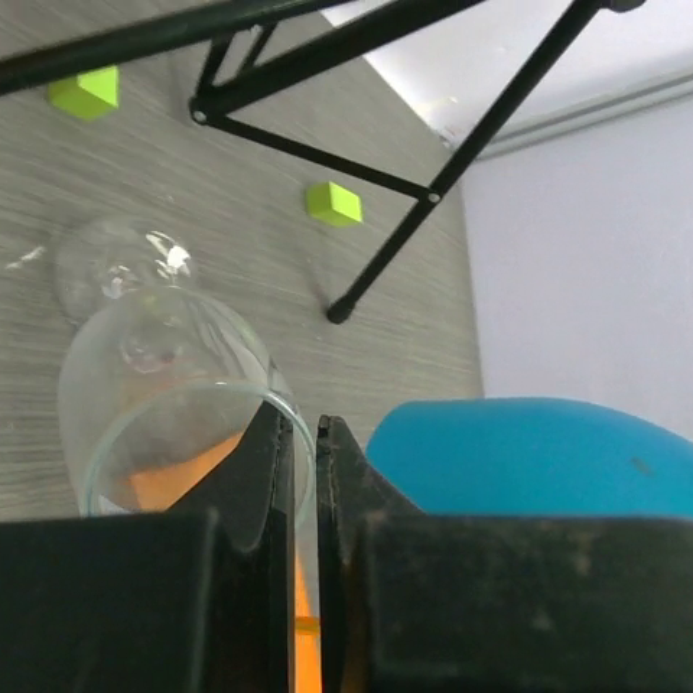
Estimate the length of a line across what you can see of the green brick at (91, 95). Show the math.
Real size ≈ 3.5 cm
Opposite edges: (53, 105), (119, 88)
Size in the image = √((119 − 53)² + (105 − 88)²) = 68 px
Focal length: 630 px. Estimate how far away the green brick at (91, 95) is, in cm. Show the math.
Distance from the camera = focal length × real size ÷ size in the image = 630 × 3.5 ÷ 68 = 32.4 cm
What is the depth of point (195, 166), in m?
0.411
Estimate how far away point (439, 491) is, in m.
0.178
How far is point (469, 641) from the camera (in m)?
0.031
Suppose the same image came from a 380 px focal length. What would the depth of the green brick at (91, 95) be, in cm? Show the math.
Distance from the camera = focal length × real size ÷ size in the image = 380 × 3.5 ÷ 68 = 19.6 cm
